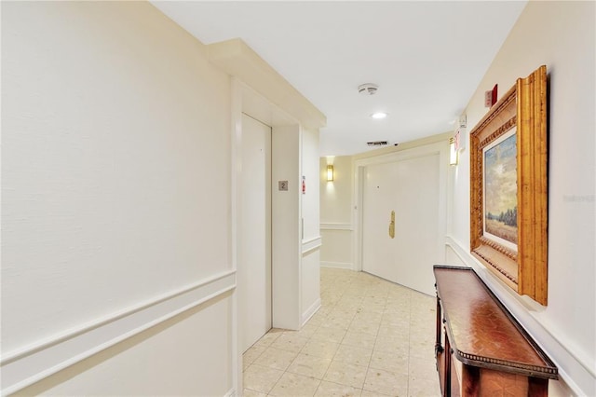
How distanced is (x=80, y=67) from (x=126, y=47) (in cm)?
22

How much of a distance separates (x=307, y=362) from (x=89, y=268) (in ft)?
6.23

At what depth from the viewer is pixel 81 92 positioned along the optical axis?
3.32 feet

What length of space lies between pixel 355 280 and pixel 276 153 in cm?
280

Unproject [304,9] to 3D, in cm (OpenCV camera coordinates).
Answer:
(3, -86, 131)

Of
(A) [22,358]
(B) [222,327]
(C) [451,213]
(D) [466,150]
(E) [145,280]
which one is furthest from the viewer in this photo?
(C) [451,213]

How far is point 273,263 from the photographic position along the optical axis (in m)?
3.02

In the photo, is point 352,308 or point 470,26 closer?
point 470,26

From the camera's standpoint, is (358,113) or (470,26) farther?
(358,113)

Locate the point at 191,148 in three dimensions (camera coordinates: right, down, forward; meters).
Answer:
(-0.56, -0.26, 1.51)

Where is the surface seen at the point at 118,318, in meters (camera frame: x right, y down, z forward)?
(-0.70, 0.47, 1.12)

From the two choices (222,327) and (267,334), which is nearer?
(222,327)

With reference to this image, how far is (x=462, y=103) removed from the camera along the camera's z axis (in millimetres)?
2533

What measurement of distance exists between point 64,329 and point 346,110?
8.45 feet

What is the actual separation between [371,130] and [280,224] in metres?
1.64

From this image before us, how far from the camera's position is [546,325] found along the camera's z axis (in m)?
1.00

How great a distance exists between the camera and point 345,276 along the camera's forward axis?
5.04m

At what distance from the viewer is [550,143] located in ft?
3.29

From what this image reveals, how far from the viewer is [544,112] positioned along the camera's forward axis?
1.00 meters

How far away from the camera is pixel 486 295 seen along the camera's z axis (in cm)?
161

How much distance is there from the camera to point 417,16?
1.35 m

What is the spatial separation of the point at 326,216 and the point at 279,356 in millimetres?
3503

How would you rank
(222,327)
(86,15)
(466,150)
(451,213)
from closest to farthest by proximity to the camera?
1. (86,15)
2. (222,327)
3. (466,150)
4. (451,213)
